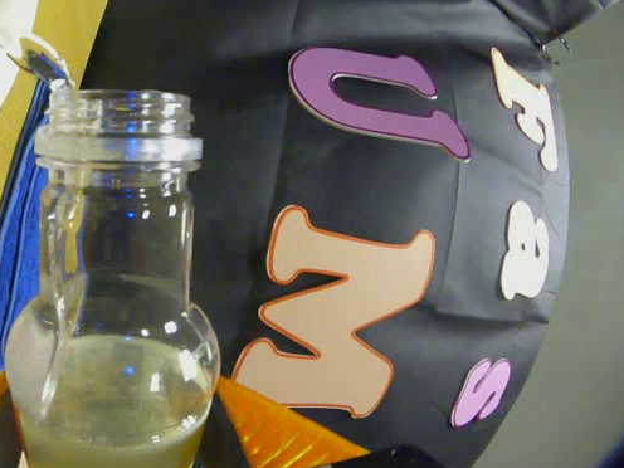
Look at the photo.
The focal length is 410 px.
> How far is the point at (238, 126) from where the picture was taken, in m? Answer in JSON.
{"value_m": 0.611}
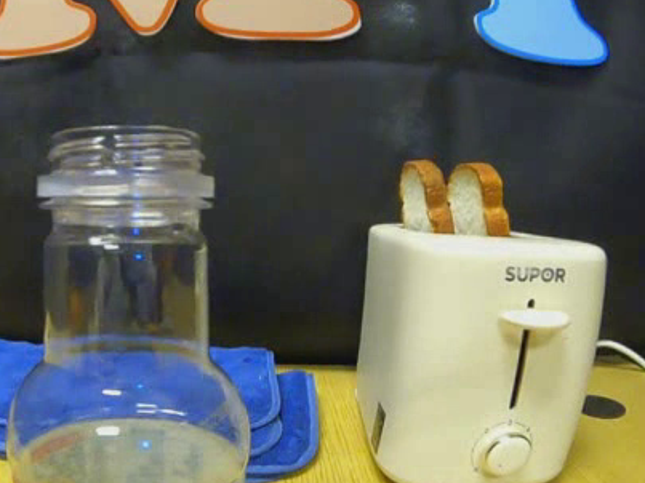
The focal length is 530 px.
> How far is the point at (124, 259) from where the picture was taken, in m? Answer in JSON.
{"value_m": 0.095}
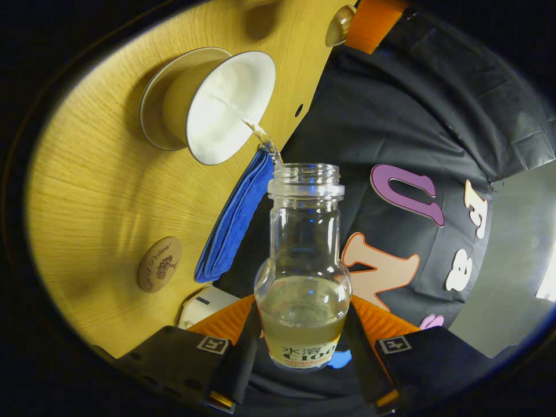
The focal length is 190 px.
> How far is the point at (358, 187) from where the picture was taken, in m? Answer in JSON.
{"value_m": 0.606}
